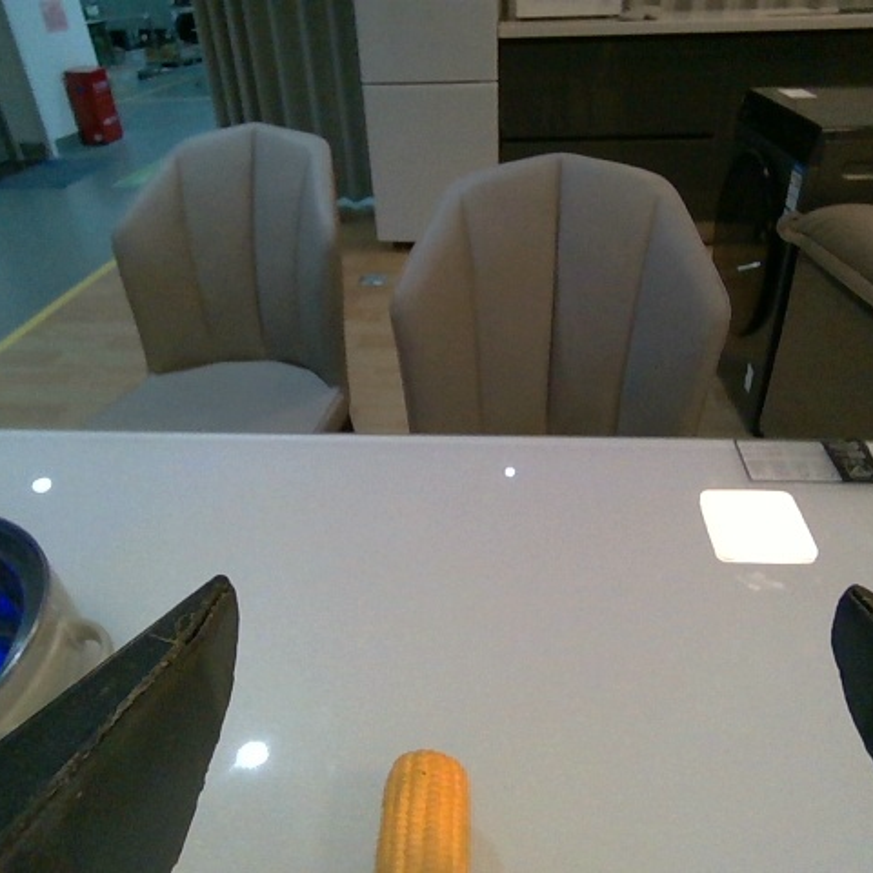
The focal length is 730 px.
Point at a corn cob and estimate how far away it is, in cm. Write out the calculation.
Position in the image: (424, 813)
Opposite edges: (382, 811), (470, 811)
Size in pixels = 470 - 382 = 88 px
Physical size ≈ 4.6 cm
Depth = focal length · physical size / size in pixels = 730 · 4.6 / 88 = 38.2 cm
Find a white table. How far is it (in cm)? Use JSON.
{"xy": [621, 690], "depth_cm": 51.1}
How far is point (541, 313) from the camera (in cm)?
102.6
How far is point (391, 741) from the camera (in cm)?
47.3
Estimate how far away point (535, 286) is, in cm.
101.5
